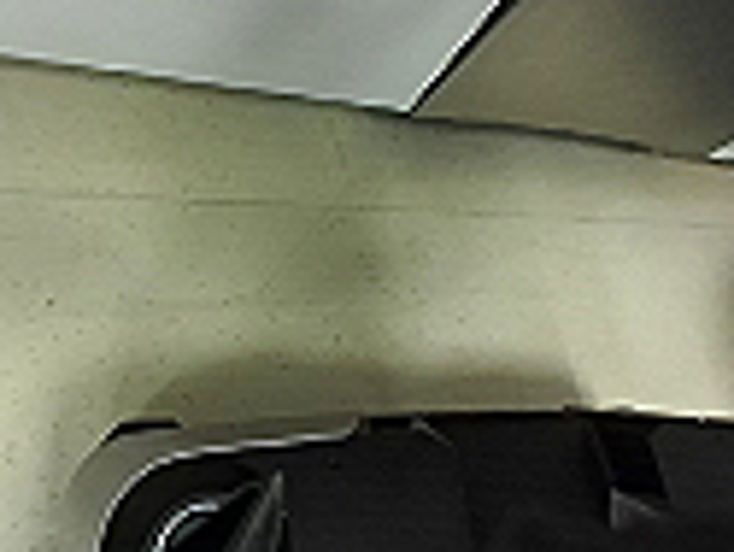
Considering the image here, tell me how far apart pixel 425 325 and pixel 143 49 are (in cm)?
47.2

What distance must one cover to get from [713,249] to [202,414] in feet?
3.375

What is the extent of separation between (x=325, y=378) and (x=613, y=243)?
605 mm

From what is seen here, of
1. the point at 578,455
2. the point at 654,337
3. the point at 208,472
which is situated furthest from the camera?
the point at 654,337

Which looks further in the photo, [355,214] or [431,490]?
[355,214]

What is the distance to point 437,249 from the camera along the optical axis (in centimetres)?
78.4

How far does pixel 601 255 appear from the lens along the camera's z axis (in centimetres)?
93.4

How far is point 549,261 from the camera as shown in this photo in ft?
2.869

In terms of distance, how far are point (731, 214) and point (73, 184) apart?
1.236m

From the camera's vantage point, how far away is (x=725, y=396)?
0.957 meters

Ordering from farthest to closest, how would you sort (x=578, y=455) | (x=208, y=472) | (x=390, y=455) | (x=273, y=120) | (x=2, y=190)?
(x=273, y=120) → (x=2, y=190) → (x=578, y=455) → (x=390, y=455) → (x=208, y=472)

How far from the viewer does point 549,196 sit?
921 mm

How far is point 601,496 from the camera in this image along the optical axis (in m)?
0.467

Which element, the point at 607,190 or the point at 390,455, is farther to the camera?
the point at 607,190

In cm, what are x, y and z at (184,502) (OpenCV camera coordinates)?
(-9.9, 12.4, 29.0)

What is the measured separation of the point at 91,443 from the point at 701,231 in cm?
112.7

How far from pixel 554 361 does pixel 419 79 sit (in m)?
0.461

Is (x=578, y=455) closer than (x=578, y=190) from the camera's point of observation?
Yes

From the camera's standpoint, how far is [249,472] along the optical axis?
0.320 meters

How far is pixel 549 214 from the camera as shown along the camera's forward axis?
90.8 centimetres

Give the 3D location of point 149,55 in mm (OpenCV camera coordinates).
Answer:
(-224, -227, 546)

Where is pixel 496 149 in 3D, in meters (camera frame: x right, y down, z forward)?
(0.216, -0.212, 0.897)

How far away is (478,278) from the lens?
800mm
